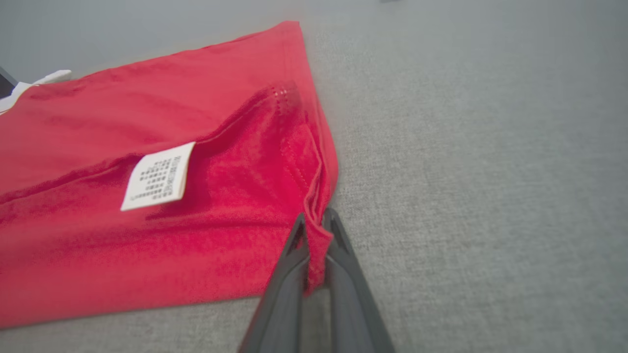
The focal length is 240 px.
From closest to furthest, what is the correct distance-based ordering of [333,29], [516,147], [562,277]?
[562,277], [516,147], [333,29]

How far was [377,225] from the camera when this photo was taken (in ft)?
0.31

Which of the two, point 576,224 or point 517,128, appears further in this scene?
point 517,128

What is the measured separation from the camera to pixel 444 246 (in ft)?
0.29

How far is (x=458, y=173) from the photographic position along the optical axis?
0.337 feet

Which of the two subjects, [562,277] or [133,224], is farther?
[133,224]

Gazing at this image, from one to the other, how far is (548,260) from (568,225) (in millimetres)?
18

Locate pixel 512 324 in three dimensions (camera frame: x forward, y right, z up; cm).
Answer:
(7.2, 6.1, -3.9)

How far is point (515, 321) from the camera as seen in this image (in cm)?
7.2

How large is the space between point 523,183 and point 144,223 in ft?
0.53

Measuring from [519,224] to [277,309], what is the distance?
91mm

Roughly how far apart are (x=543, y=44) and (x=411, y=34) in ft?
0.28

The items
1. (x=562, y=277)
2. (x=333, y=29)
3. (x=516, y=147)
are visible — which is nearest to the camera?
(x=562, y=277)

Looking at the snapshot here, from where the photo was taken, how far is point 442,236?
0.293ft

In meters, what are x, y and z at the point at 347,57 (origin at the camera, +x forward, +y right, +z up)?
(0.175, 0.024, 0.101)

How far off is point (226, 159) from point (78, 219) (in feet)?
0.27

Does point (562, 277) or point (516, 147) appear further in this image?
point (516, 147)

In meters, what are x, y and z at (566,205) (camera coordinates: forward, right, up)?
(0.088, 0.096, -0.003)

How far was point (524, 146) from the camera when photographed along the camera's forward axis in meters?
0.10

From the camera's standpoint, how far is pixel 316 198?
0.10 meters

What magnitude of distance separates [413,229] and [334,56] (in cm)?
14.7

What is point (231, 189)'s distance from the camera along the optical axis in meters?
0.11

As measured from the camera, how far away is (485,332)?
7.2cm
